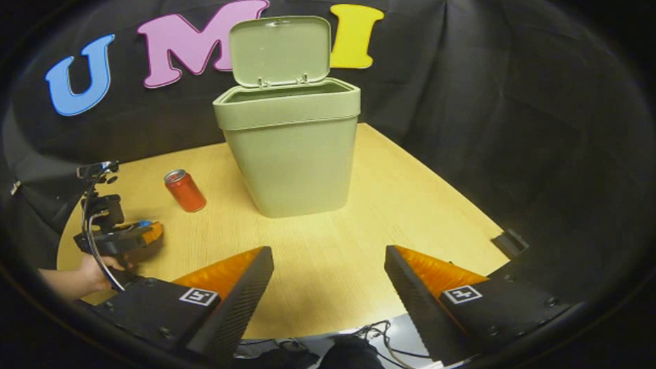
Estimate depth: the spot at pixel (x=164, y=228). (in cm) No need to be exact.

Somewhere near 35 cm.

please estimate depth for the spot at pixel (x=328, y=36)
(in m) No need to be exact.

The spot at pixel (x=328, y=36) sits about 0.31 m away.

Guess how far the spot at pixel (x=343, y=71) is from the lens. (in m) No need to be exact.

0.57 m.

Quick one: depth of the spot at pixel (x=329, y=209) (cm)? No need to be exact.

Looks like 42 cm.

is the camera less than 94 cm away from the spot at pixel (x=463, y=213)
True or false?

true

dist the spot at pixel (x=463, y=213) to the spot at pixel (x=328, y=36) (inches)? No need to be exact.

~21 in

